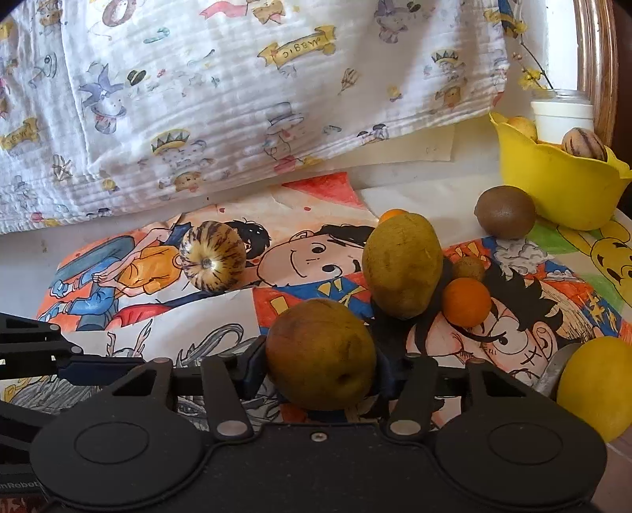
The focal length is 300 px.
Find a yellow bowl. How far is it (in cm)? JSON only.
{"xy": [565, 195], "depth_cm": 21.8}
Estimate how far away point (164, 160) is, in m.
0.229
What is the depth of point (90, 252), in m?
0.268
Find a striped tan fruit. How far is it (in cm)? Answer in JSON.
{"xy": [211, 248], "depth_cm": 19.0}
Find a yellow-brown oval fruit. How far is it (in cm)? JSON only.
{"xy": [319, 348], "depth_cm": 10.4}
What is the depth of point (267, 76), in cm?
21.1
